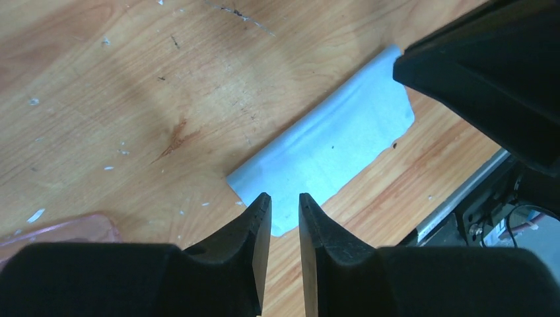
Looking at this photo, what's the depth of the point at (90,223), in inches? Depth: 5.6in.
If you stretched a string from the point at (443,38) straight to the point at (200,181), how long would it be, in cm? approx 13.9cm
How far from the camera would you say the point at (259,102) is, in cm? Its depth is about 16.4cm.
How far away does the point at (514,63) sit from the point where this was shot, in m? That's 0.098m.
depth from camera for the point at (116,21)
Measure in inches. I'd say 4.9in.
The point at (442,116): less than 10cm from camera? no
